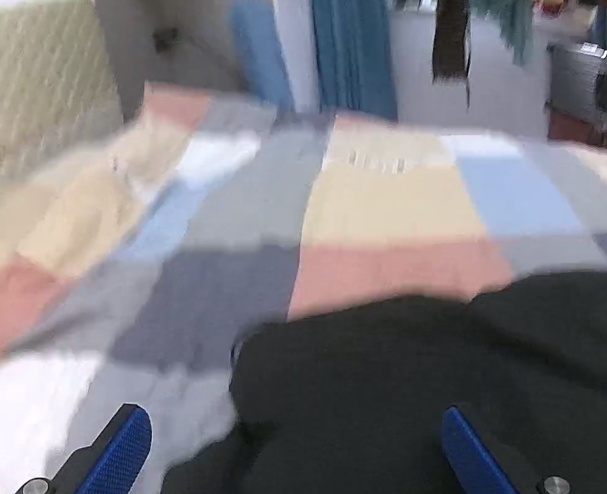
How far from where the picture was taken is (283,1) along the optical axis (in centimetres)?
126.1

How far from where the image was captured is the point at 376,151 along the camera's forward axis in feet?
2.26

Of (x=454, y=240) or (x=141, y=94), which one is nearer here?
(x=454, y=240)

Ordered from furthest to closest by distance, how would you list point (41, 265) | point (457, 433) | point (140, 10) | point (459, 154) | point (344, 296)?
point (140, 10)
point (459, 154)
point (41, 265)
point (344, 296)
point (457, 433)

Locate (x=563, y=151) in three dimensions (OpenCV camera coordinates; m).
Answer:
(0.580, -0.236, 0.697)

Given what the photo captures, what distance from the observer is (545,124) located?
1.94 metres

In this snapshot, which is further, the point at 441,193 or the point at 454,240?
the point at 441,193

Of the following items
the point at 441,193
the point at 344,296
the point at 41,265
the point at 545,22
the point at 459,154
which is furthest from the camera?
the point at 545,22

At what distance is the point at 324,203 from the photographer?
0.52 m

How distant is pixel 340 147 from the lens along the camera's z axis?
710mm

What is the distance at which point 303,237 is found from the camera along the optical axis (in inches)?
17.96

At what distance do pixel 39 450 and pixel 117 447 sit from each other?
9.93 inches

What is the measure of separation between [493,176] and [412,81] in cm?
167.4

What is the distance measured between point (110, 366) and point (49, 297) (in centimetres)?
17.4

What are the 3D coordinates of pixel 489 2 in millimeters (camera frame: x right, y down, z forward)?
(843, -1165, 1351)

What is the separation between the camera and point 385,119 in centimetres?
207.1

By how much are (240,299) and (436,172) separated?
0.41 m

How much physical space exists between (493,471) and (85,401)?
312 millimetres

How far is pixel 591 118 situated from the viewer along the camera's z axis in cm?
142.8

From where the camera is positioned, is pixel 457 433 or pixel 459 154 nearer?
pixel 457 433

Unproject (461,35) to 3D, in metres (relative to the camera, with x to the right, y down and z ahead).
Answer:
(0.560, -0.779, 1.141)

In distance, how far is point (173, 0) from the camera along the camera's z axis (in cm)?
117.6

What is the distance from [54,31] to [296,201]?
816 millimetres
